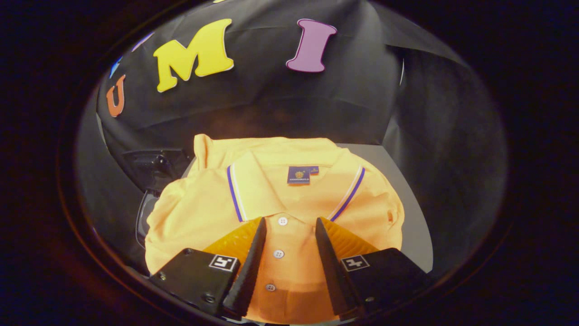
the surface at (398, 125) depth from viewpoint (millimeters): 448
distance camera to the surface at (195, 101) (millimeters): 419
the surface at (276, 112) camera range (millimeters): 535
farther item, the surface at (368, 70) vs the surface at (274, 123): surface at (274, 123)
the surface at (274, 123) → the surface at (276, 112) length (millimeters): 57
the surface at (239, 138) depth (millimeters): 603
